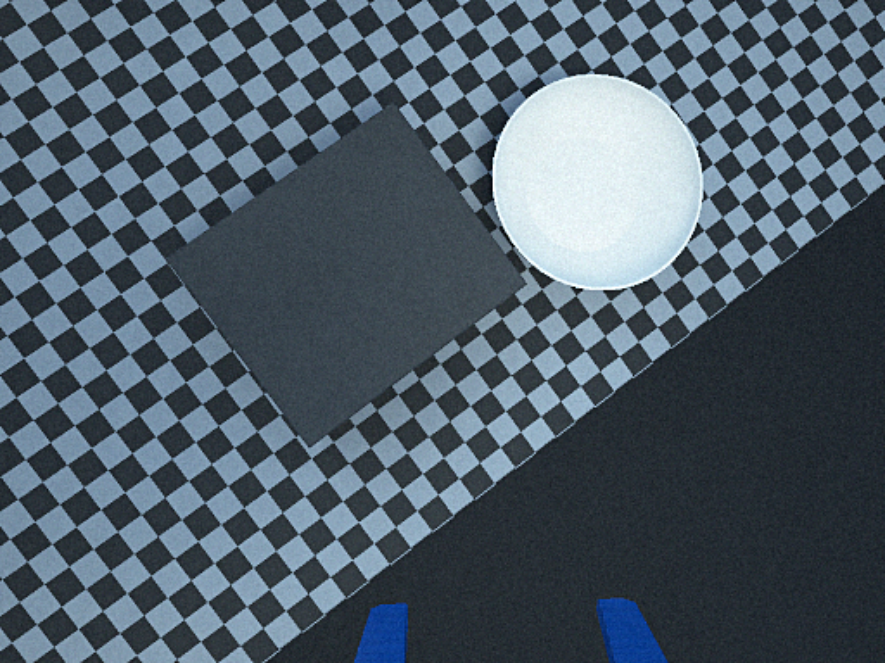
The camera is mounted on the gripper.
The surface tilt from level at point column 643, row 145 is 37 deg.
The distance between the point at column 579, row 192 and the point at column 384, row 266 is 0.11 metres.
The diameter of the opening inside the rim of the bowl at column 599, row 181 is 0.10 metres.
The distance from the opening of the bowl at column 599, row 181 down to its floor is 0.02 metres.
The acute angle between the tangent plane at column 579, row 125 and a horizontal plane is 33 deg.
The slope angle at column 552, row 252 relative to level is 35 deg.
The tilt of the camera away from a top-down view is 7 deg.
